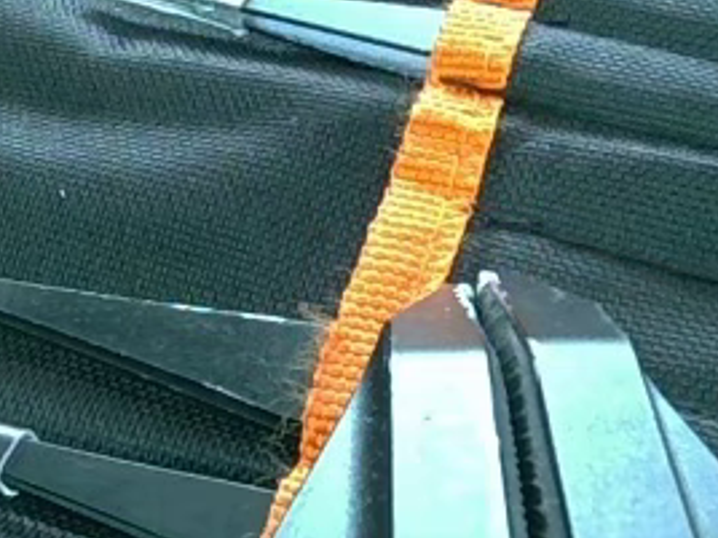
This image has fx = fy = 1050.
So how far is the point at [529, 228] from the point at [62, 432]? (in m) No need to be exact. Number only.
0.06
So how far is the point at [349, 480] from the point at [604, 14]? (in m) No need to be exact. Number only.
0.08
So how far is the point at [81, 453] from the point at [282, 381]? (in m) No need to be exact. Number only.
0.02
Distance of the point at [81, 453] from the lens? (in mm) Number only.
107
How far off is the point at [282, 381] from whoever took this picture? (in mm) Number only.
109
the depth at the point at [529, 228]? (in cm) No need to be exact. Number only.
12
